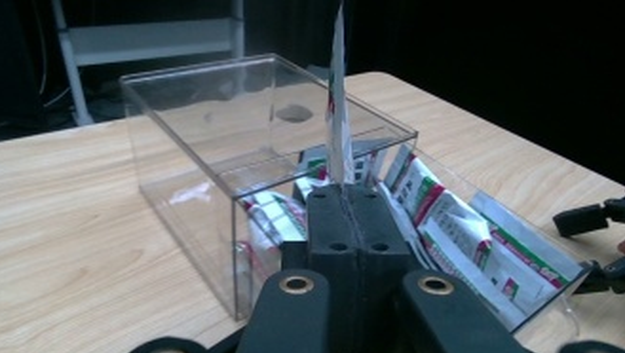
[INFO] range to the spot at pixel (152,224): 352mm
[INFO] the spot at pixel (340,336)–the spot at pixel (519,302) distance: 186mm
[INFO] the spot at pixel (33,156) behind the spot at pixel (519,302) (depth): 185mm
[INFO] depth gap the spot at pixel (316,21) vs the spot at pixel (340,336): 2045mm
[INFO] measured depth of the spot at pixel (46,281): 288mm
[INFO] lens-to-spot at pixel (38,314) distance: 265mm
